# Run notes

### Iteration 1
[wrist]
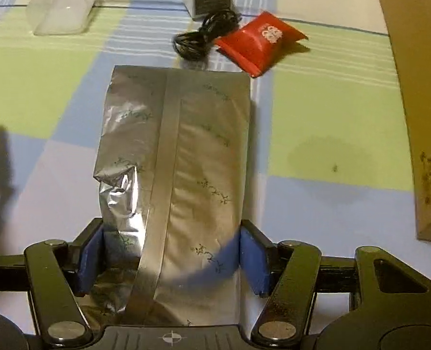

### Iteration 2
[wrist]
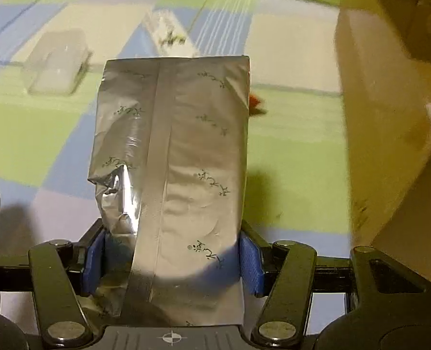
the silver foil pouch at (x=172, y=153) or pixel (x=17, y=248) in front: The silver foil pouch at (x=172, y=153).
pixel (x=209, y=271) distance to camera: 11.9 centimetres.
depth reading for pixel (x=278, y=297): 7.4 centimetres.
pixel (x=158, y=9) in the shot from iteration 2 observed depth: 46.7 centimetres.
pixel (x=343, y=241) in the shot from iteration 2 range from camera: 24.7 centimetres.
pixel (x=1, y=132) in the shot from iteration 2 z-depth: 29.8 centimetres.
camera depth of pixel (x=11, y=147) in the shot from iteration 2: 28.6 centimetres.
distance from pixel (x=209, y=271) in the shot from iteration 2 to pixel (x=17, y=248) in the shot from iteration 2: 17.2 centimetres.
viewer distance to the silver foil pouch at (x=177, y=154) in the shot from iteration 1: 13.5 centimetres.
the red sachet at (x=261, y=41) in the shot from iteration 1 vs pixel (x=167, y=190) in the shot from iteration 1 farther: The red sachet at (x=261, y=41) in the shot from iteration 1.
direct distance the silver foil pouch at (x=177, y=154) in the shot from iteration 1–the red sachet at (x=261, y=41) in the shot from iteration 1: 15.8 centimetres.
